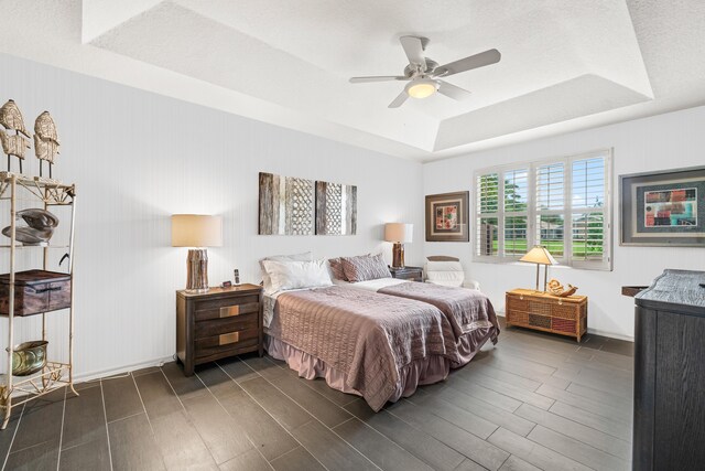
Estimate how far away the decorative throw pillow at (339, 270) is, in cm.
429.3
